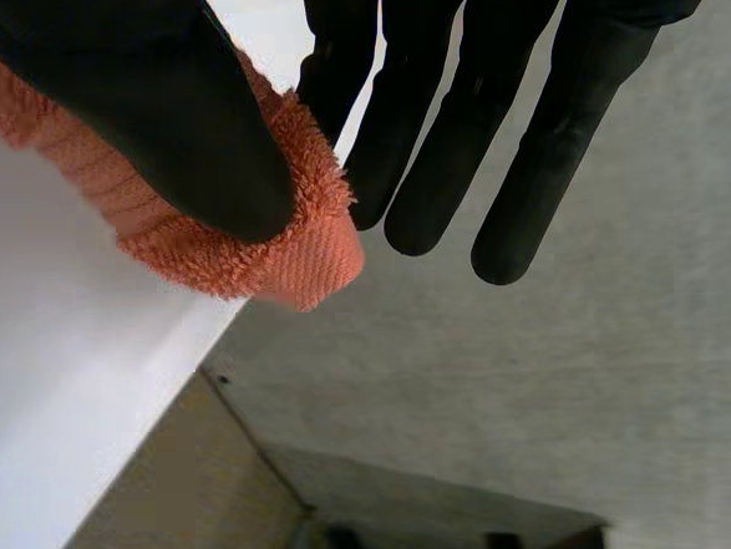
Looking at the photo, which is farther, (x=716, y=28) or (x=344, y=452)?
(x=344, y=452)

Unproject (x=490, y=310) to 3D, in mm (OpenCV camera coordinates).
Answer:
(204, 59, 813)

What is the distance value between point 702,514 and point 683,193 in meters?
0.686

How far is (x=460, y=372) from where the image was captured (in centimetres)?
91.1

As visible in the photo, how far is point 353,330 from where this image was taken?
3.034 feet

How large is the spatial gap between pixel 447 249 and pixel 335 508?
2.980 ft

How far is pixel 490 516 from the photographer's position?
3.763ft

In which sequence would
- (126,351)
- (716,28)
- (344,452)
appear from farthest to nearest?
(344,452) → (716,28) → (126,351)

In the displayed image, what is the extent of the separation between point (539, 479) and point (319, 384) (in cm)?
49.6

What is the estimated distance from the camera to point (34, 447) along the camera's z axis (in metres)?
0.148

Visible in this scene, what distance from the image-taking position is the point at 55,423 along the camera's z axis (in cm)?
15.5

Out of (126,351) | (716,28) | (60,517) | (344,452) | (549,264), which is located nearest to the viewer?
(60,517)

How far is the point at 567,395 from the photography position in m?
0.871

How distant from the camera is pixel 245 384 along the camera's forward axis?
1.123 metres

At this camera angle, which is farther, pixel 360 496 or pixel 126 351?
pixel 360 496

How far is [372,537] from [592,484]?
65.5 cm

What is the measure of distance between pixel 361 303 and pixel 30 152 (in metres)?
0.734

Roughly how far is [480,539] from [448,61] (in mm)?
1118

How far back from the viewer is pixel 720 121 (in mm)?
573

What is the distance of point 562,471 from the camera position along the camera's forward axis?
3.239ft

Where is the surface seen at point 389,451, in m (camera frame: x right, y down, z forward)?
(0.053, 0.399, 1.113)

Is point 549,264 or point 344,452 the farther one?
point 344,452

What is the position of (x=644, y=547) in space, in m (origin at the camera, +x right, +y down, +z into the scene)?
(0.592, 0.579, 1.056)
